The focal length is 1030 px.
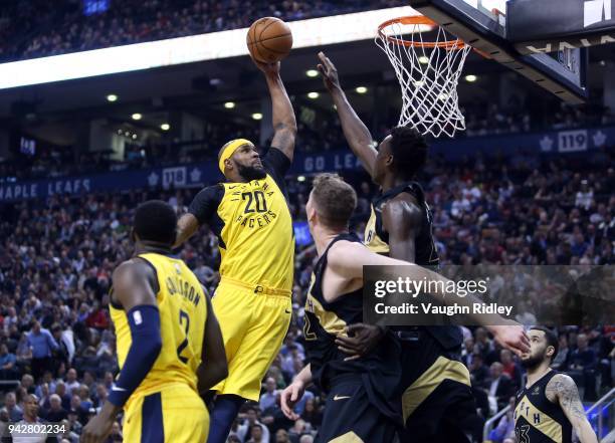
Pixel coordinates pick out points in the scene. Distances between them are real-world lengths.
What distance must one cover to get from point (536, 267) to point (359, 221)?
19.4 ft

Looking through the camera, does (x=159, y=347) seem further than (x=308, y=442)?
No

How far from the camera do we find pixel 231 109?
105 ft

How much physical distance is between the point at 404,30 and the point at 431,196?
11.8 meters

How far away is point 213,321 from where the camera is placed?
4.98 metres

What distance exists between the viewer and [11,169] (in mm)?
31797

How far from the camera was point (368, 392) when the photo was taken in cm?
496

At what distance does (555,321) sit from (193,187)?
15.1 m

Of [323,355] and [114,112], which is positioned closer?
[323,355]

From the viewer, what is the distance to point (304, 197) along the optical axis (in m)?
24.1

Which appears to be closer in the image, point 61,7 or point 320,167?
point 320,167

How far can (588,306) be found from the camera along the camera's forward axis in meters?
13.6

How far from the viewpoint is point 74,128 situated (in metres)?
34.4

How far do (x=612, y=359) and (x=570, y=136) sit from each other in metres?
11.1

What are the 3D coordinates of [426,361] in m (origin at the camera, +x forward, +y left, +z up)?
(5.43, -0.63, -0.73)

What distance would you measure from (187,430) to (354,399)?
84cm

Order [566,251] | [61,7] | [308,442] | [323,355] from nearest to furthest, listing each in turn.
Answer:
1. [323,355]
2. [308,442]
3. [566,251]
4. [61,7]

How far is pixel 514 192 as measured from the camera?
2106 centimetres

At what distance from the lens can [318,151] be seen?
85.7 ft

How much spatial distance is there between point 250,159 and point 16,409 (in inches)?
358

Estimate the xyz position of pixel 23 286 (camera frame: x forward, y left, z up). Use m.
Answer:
(23.39, 6.44, -1.48)

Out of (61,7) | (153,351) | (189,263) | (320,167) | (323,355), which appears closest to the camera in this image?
(153,351)

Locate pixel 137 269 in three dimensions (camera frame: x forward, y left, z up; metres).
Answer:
(4.55, 0.75, -0.21)
